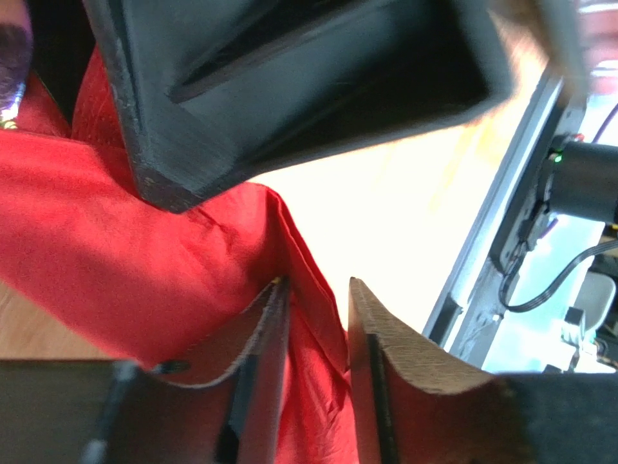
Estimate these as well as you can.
Prompt: how far behind pixel (93, 163), depth-wise, is pixel (327, 187), in m? Roughly is fine.
Response: 0.07m

Prompt: Which one is farther, camera-wise: pixel (187, 407) or pixel (404, 349)?
Response: Pixel (404, 349)

Prompt: For pixel (384, 291) and pixel (342, 135), which is farther from the camera?
Response: Pixel (384, 291)

Prompt: depth from camera for pixel (542, 96)
(in m) Roughly is fine.
Response: 0.33m

Prompt: how far between pixel (542, 96) and pixel (342, 135)
(in m) Roughly is fine.
Response: 0.32m

